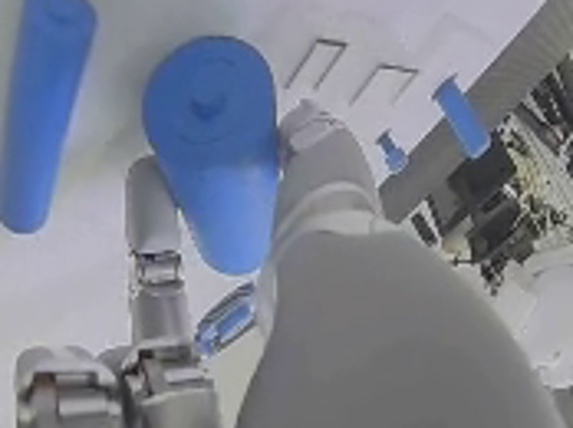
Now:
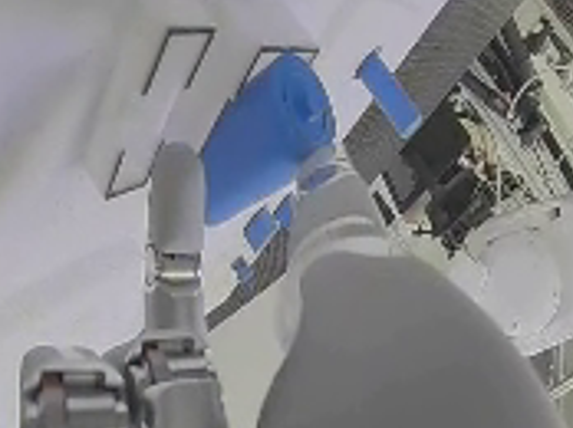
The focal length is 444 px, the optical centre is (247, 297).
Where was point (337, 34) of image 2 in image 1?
[428, 59]
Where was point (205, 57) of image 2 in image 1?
[334, 67]
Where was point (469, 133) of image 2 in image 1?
[515, 163]
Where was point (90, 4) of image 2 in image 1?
[253, 5]
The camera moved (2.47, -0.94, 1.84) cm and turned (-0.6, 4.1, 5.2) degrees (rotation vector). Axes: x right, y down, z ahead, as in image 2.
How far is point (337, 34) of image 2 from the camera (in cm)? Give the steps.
Match in image 1: (428, 59)
Lens distortion: too large to triangulate
Depth: about 19.8 cm
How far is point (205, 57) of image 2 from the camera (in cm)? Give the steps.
Match in image 1: (334, 67)
Lens distortion: too large to triangulate
Depth: about 12.0 cm
